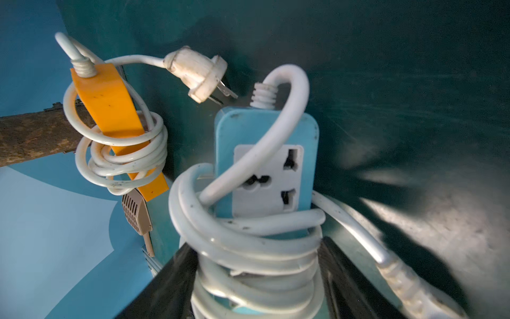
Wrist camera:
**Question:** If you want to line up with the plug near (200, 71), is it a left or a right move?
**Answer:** Measured against the claw, the plug near (200, 71) lies left.

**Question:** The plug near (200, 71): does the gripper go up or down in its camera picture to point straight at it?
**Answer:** To point straight at the plug near (200, 71), the robot's hand shifts in its camera picture up.

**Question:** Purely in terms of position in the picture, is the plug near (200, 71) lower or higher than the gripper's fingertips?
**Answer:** The plug near (200, 71) is higher in the picture.

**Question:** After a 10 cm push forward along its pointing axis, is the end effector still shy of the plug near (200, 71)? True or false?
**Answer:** False

